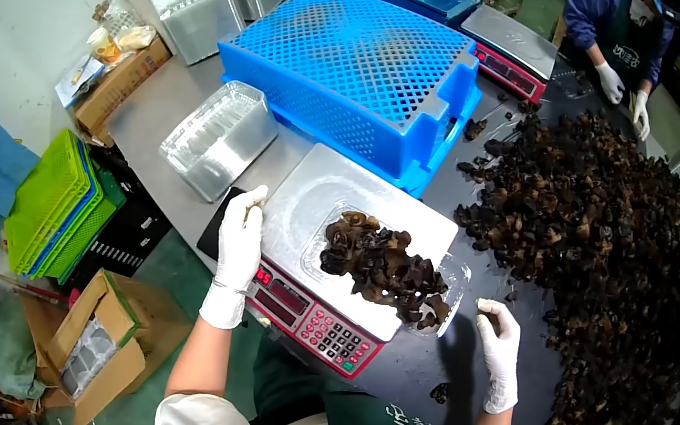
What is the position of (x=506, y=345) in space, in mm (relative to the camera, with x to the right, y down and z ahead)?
(228, 182, 321)

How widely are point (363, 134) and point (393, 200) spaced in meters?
0.143

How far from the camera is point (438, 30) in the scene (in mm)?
546

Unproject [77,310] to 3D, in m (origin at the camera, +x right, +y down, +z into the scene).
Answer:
(-0.928, 0.387, 0.693)

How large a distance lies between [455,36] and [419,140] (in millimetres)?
291

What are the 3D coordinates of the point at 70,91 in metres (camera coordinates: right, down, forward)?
(-0.945, -0.407, 0.632)

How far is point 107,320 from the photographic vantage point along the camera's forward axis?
0.758 metres

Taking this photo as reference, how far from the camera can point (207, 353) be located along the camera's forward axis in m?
0.320

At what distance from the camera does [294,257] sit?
445 mm

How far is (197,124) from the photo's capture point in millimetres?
559

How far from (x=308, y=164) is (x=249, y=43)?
330 millimetres

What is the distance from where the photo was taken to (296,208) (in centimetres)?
47.5

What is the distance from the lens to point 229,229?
0.345 metres

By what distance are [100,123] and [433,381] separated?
50.18 inches

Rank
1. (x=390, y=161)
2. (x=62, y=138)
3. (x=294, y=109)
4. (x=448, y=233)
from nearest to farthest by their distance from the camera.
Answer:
(x=448, y=233) → (x=390, y=161) → (x=294, y=109) → (x=62, y=138)

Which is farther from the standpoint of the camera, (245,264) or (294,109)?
(294,109)

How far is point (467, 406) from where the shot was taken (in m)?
0.431

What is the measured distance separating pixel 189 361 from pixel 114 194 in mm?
1078

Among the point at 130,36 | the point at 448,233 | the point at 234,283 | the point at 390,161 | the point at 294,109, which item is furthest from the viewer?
the point at 130,36

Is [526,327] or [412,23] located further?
[412,23]

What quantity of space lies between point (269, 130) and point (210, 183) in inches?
6.73

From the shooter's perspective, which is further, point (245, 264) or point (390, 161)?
point (390, 161)

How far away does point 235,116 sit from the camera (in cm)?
56.5
